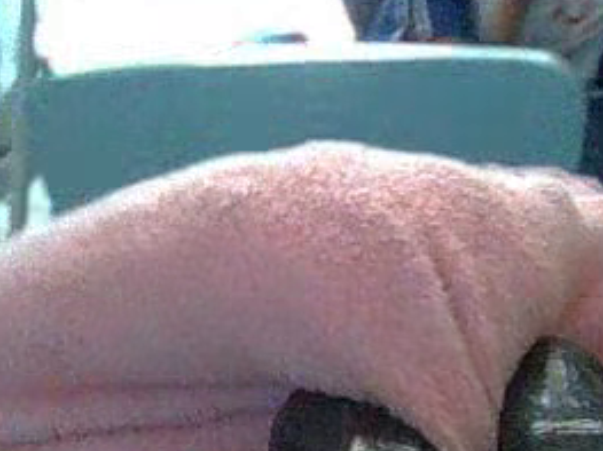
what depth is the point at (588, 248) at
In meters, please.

0.114 m

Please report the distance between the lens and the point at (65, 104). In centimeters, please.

61.0 cm

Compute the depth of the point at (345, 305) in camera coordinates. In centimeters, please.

7.8 cm

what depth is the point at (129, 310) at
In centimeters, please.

9.7 cm

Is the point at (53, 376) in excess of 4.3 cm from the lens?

yes

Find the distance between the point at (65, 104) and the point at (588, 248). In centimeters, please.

53.4 cm

